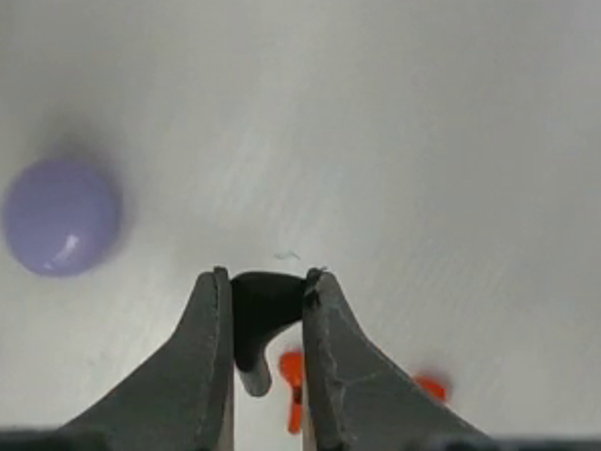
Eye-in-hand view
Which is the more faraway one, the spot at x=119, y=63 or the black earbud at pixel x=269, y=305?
spot at x=119, y=63
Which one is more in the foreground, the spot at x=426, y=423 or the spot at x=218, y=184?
spot at x=426, y=423
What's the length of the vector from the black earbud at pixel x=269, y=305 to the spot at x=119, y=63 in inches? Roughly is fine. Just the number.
9
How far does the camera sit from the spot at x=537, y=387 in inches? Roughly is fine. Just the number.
12
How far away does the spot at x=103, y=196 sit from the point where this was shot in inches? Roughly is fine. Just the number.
13
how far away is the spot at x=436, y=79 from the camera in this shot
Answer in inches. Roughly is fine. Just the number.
12
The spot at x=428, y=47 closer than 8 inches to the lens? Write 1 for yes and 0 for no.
0
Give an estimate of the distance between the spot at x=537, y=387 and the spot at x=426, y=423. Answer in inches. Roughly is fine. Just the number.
9
